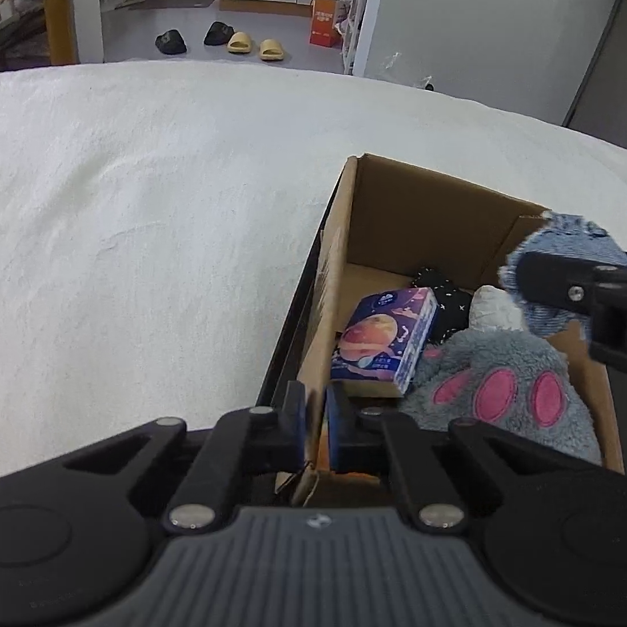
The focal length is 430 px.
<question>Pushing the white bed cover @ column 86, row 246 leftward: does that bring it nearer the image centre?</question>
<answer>No.</answer>
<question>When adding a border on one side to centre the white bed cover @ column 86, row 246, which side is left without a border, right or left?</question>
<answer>Right.</answer>
